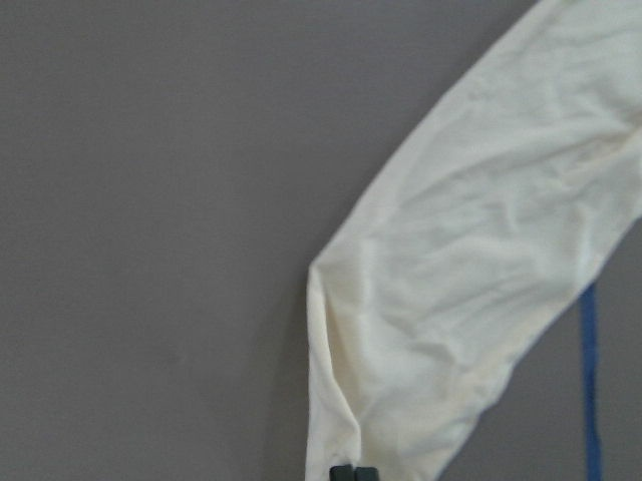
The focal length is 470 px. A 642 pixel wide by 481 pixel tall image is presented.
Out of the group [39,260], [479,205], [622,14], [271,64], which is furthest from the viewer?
[622,14]

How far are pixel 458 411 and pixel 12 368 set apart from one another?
0.176 m

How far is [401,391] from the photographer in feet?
0.656

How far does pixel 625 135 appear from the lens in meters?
0.242

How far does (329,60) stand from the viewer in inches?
7.71

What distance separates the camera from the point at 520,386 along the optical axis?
224 millimetres

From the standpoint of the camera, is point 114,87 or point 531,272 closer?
point 114,87

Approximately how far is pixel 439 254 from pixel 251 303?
0.085 m

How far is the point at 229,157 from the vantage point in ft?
0.604

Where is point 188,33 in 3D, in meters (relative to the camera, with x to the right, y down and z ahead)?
(-0.051, -0.081, 0.179)

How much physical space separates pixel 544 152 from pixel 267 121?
0.134 metres

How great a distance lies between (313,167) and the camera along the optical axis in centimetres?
19.4

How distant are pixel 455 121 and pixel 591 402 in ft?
0.521

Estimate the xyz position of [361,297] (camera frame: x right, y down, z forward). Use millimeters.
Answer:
(17, 23, 195)

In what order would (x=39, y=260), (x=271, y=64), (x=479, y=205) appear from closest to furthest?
1. (x=39, y=260)
2. (x=271, y=64)
3. (x=479, y=205)

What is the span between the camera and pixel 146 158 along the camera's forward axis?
175 millimetres

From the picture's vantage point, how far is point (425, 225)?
20.4cm

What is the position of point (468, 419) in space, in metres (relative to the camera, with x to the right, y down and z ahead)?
(0.065, 0.078, 0.206)

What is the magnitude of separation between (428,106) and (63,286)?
0.544 feet

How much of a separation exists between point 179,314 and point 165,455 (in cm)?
5.4

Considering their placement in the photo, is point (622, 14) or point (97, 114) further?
point (622, 14)

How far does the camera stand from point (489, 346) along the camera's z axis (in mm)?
214

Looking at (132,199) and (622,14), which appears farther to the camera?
(622,14)
